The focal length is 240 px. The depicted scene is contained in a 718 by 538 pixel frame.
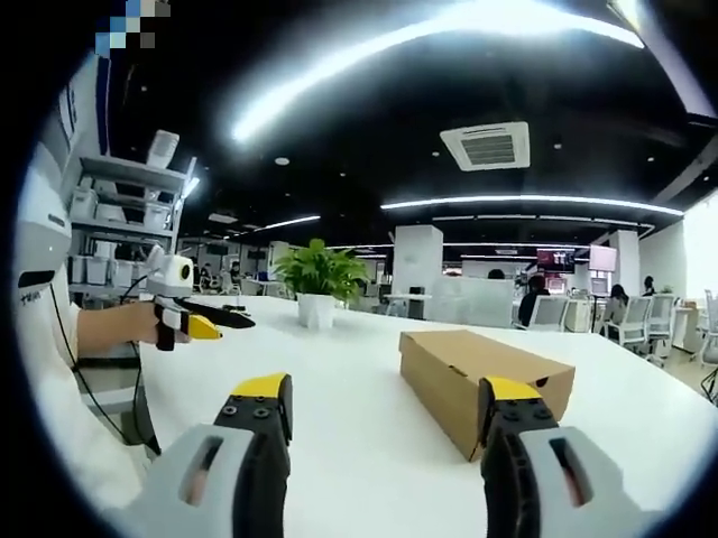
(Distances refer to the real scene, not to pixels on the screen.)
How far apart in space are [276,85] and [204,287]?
499.4 centimetres

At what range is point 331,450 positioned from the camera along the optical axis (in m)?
0.207

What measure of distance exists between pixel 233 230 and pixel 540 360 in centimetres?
643.0

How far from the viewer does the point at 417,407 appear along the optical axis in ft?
1.051

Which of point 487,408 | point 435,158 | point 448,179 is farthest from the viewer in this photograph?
point 448,179

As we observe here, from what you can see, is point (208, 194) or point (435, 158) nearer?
point (435, 158)

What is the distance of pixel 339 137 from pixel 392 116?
29.22 inches

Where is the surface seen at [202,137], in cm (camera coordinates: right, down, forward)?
(-231.4, -179.8, 206.8)

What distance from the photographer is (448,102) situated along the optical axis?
5.819 feet

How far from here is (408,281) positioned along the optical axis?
201.07 inches

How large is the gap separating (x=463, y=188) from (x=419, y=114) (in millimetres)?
1780

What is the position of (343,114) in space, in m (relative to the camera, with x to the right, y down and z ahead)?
(-0.361, -1.699, 2.097)

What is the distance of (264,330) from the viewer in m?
0.713

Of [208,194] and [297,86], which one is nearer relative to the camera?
[297,86]

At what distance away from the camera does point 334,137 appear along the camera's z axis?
250.8cm

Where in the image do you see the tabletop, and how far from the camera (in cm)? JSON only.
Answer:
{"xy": [338, 391], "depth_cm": 36.5}

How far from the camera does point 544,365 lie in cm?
22.9

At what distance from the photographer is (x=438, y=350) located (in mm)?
334
